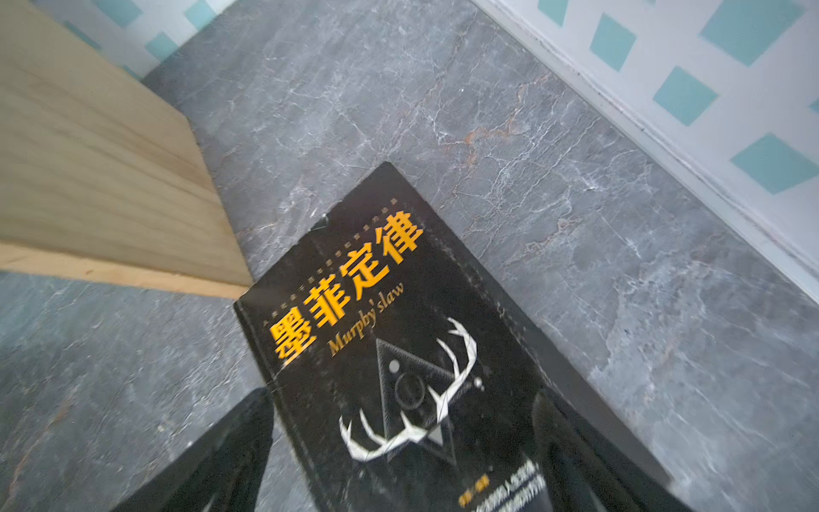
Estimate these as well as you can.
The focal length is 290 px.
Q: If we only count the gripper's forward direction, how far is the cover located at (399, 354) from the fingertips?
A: 0.058 m
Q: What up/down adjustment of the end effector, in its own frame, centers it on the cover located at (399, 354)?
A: down by 0.038 m
